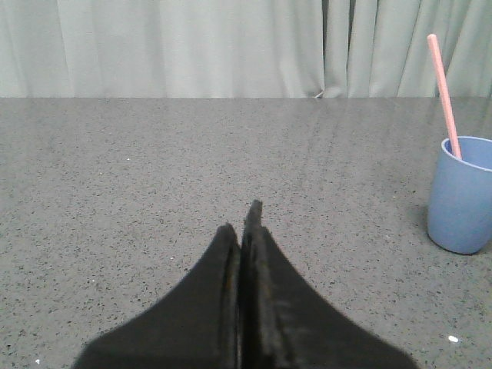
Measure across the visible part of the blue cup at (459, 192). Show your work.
Actual size ≈ 12.1 cm
Edges: (459, 137), (459, 253)
Size in pixels = 253 - 137 = 116 px
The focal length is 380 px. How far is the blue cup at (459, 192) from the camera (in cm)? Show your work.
Distance from the camera = focal length * actual size / size in pixels = 380 * 12.1 / 116 = 39.6 cm
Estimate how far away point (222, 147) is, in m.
0.598
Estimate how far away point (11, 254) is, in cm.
36.8
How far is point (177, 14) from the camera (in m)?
0.731
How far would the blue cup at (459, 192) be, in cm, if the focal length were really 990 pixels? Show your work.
Distance from the camera = focal length * actual size / size in pixels = 990 * 12.1 / 116 = 103.3 cm
